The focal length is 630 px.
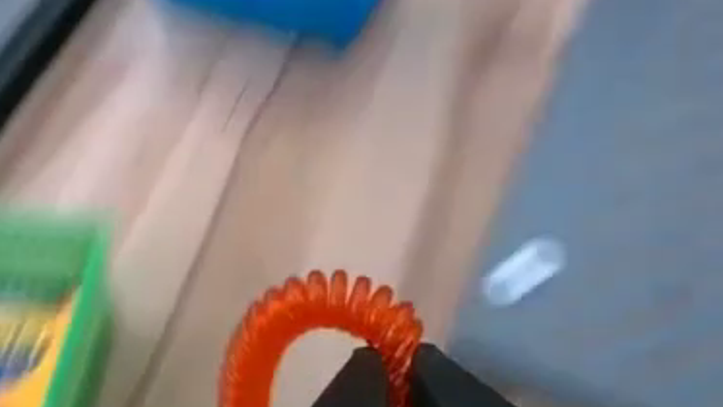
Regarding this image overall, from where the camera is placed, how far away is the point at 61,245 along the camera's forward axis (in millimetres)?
239

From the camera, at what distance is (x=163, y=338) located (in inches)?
10.59

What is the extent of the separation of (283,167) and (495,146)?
0.355 ft

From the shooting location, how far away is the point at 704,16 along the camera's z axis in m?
0.380

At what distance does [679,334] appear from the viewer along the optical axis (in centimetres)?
27.1

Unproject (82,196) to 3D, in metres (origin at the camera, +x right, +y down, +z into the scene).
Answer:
(-0.140, -0.003, 0.311)

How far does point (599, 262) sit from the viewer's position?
29.0 cm

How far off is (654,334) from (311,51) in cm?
23.2

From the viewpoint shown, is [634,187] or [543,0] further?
[543,0]

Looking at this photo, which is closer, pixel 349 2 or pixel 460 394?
pixel 460 394

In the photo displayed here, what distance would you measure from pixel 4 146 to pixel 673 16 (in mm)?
382

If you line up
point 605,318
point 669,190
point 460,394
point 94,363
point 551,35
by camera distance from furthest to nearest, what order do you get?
point 551,35 → point 669,190 → point 605,318 → point 94,363 → point 460,394

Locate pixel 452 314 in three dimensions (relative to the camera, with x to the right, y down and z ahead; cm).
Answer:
(4.0, 4.9, 27.5)

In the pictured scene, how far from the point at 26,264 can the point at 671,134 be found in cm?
31.2

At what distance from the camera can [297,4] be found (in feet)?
1.123

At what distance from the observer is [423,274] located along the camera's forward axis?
0.286m

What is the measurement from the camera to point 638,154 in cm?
32.4
